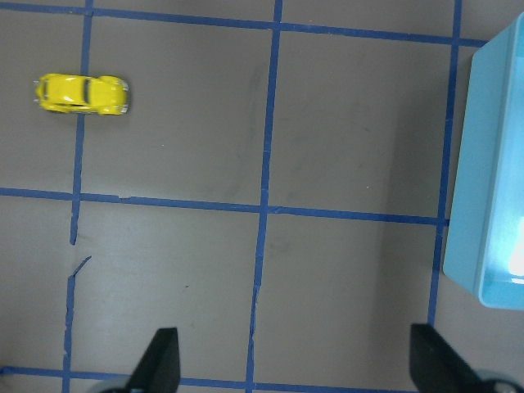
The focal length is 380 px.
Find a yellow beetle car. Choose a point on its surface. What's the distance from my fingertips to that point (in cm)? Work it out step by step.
Where the fingertips would meet: pixel (291, 333), depth ≈ 16.0 cm
Yellow beetle car: pixel (62, 93), depth ≈ 47.2 cm
Forward = object depth - fingertip depth = 47.2 - 16.0 = 31.2 cm
Right of the fingertips ≈ -26.2 cm
Down from the fingertips ≈ -18.5 cm
Straight-line distance = √(forward² + right² + down²) = √(31.2² + (-26.2)² + (-18.5)²) = 44.7 cm
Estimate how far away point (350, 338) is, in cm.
51.6
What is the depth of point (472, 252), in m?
0.442
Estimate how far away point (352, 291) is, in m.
0.513
